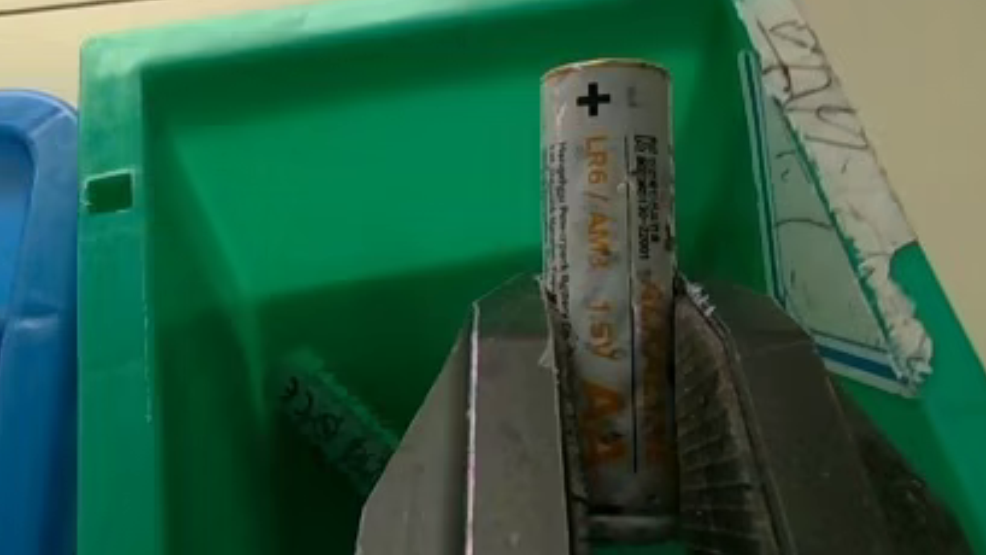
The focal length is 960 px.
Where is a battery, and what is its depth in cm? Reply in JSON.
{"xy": [611, 223], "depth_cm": 9.2}
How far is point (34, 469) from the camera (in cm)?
14.1
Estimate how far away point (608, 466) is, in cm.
8.5
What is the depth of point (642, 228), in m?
0.09
